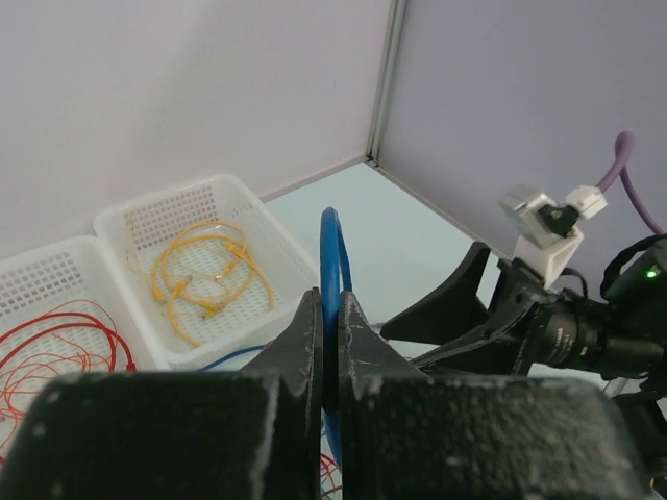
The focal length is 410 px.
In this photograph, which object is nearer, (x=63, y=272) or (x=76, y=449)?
(x=76, y=449)

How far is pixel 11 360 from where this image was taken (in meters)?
0.586

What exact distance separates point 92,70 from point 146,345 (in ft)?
1.262

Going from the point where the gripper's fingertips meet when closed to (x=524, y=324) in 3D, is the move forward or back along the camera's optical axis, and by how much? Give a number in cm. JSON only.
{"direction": "forward", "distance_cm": 11.7}

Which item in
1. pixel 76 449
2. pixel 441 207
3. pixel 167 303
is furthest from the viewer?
pixel 441 207

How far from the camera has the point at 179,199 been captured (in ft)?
2.473

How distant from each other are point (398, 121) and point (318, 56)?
281mm

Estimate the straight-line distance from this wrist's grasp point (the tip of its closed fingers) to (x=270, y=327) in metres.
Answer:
0.535

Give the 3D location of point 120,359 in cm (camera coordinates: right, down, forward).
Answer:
(-32.3, 15.9, 60.1)

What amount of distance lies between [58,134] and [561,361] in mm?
678

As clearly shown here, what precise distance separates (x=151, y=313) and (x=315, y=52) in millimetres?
568

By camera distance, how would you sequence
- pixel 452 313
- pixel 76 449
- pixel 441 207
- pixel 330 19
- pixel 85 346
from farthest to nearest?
pixel 441 207
pixel 330 19
pixel 85 346
pixel 452 313
pixel 76 449

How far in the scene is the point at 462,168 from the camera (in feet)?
3.008

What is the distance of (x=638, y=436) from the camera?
47.5 cm

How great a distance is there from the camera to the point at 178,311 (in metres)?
0.673

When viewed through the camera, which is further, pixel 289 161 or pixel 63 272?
pixel 289 161

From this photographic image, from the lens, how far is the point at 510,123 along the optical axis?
0.790 meters

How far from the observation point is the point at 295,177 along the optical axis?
970 mm

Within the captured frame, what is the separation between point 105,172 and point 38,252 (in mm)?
158

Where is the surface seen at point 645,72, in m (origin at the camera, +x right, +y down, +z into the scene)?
(0.460, -0.269, 0.601)

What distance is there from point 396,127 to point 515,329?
0.829 meters

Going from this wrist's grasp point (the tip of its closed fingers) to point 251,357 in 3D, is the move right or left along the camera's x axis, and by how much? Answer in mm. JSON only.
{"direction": "left", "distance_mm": 132}

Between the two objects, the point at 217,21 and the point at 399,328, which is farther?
the point at 217,21

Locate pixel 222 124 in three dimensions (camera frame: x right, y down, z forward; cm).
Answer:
(-21.2, -23.8, 74.9)

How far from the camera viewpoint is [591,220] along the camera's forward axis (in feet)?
2.457

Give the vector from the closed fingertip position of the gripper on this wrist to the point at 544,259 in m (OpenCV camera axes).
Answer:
(0.146, -0.013, 0.133)

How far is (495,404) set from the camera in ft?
0.108
